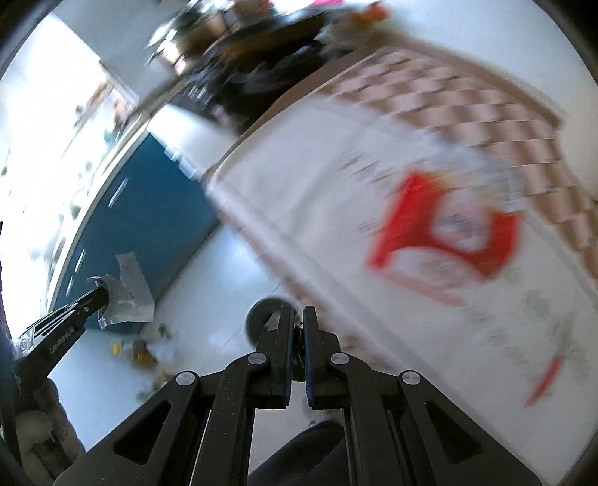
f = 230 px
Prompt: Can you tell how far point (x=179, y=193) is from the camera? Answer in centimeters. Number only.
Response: 104.0

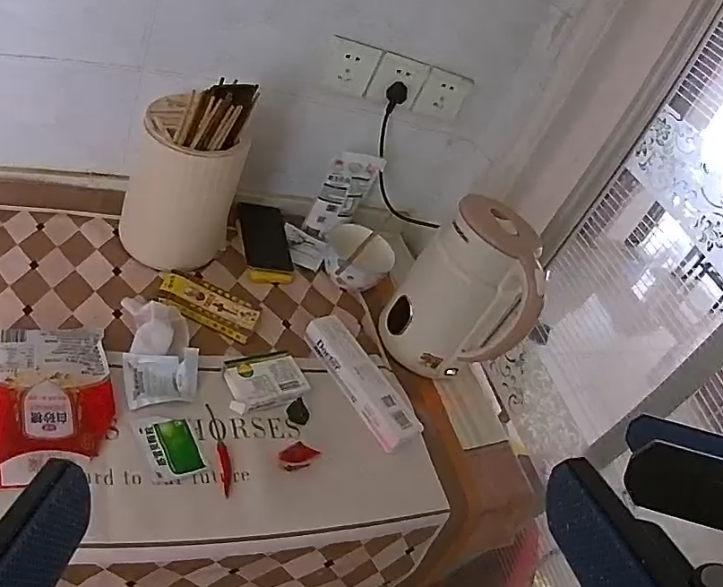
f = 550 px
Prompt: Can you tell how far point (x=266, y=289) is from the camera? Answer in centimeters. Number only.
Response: 77.1

